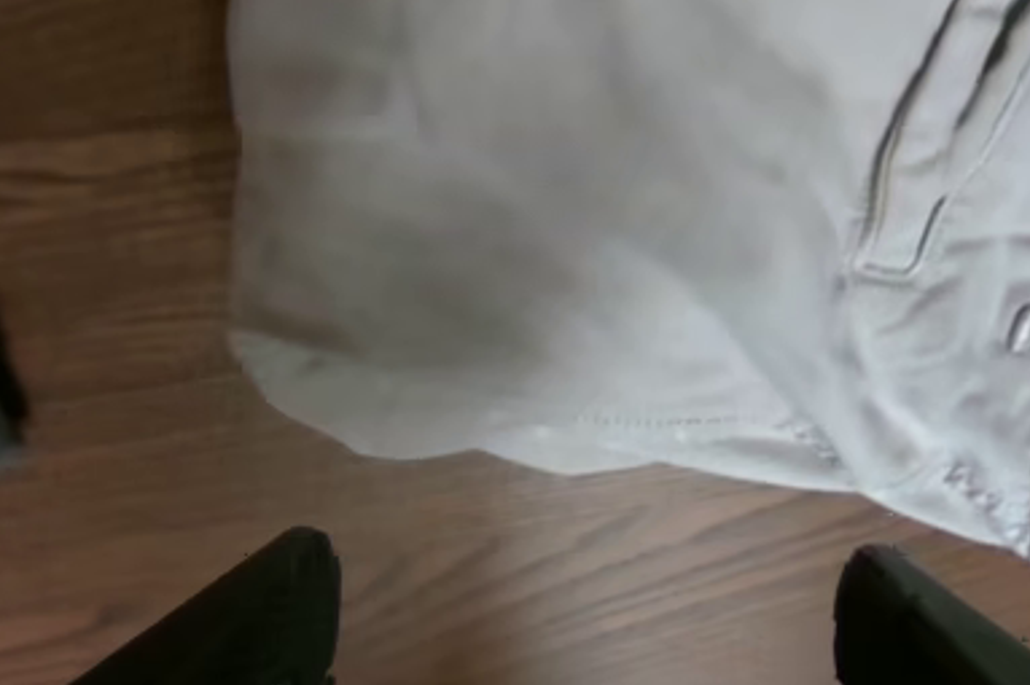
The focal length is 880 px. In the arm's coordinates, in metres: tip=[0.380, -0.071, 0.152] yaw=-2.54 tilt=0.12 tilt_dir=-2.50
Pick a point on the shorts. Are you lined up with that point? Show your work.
Shorts: pixel (619, 132)
Going straight down, the gripper lands at: (531, 215)
Gap right in the picture ≈ 0.018 m
Gap up in the picture ≈ 0.018 m
Picture right, in the arm's axes = (cos(yaw), sin(yaw)) = (cos(-2.54), sin(-2.54)) = (-0.824, -0.566)
Picture up, in the arm's axes = (-sin(yaw), cos(yaw)) = (0.566, -0.824)
Move = gap right × picture right + gap up × picture up = 0.018 × (-0.824, -0.566) + 0.018 × (0.566, -0.824) = (-0.005, -0.025) m
New position = tip + move = (0.380, -0.071) + (-0.005, -0.025) = (0.375, -0.096) m
Distance to move = √((-0.005)² + (-0.025)²) = 0.025 m
Lined up (within 0.02 m)? 0.025 ≥ 0.02, so no
